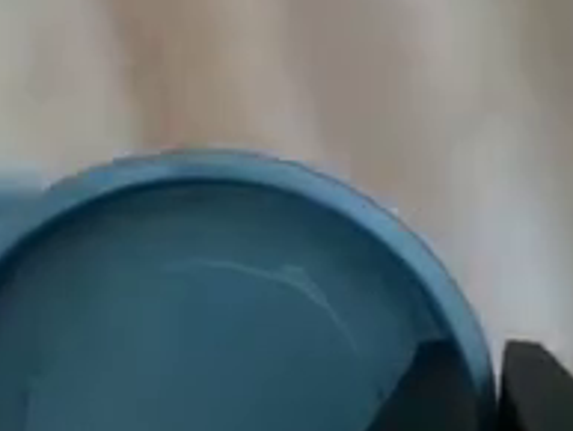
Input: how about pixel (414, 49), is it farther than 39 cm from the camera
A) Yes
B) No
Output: B)
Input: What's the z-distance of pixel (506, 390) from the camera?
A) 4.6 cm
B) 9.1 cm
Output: B)
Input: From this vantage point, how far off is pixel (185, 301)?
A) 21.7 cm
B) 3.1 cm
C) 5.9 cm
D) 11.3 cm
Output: D)
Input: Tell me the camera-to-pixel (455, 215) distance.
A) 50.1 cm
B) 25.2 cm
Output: B)
